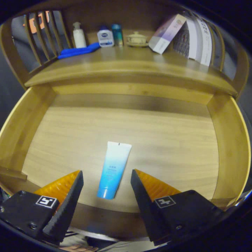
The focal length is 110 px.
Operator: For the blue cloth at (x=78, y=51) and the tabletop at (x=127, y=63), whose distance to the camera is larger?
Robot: the blue cloth
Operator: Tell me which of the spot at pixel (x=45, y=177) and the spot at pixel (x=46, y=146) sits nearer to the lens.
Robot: the spot at pixel (x=45, y=177)
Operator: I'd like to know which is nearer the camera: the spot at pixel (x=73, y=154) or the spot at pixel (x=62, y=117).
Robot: the spot at pixel (x=73, y=154)
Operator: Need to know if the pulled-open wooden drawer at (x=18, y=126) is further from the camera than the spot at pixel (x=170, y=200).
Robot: yes
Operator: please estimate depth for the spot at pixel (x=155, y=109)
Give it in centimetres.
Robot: 28 cm
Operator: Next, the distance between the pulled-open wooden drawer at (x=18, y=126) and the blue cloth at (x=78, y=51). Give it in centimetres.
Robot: 33 cm
